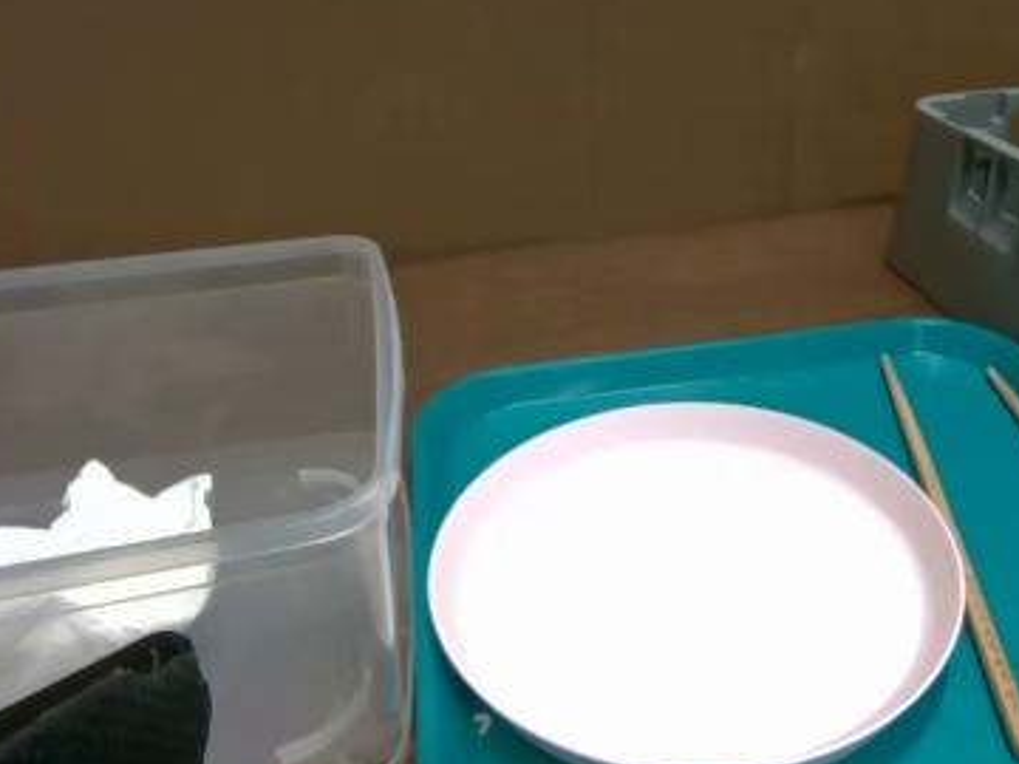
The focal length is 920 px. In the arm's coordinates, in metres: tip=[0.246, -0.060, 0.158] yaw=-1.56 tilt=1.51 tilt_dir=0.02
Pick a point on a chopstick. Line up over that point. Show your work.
Chopstick: at (1017, 720)
Going straight down, the gripper lands: below the image
Gap right in the image ≈ 0.115 m
Gap up in the image ≈ 0.128 m
Image right, in the arm's axes = (cos(yaw), sin(yaw)) = (cos(-1.56), sin(-1.56)) = (0.011, -1.000)
Image up, in the arm's axes = (-sin(yaw), cos(yaw)) = (1.000, 0.011)
Move = gap right × image right + gap up × image up = 0.115 × (0.011, -1.000) + 0.128 × (1.000, 0.011) = (0.129, -0.114) m
Goal = tip + move = (0.246, -0.060) + (0.129, -0.114) = (0.375, -0.174) m
Distance to move = √(0.129² + (-0.114)²) = 0.172 m
Lined up before moving (within 0.02 m)? 0.172 ≥ 0.02, so no
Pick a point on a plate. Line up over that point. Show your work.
Plate: at (694, 567)
Going straight down, the gripper lands: below the image
Gap right in the image ≈ 0.017 m
Gap up in the image ≈ 0.196 m
Image right, in the arm's axes = (cos(yaw), sin(yaw)) = (cos(-1.56), sin(-1.56)) = (0.011, -1.000)
Image up, in the arm's axes = (-sin(yaw), cos(yaw)) = (1.000, 0.011)
Move = gap right × image right + gap up × image up = 0.017 × (0.011, -1.000) + 0.196 × (1.000, 0.011) = (0.196, -0.015) m
Goal = tip + move = (0.246, -0.060) + (0.196, -0.015) = (0.442, -0.075) m
Distance to move = √(0.196² + (-0.015)²) = 0.197 m
Lined up before moving (within 0.02 m)? 0.197 ≥ 0.02, so no
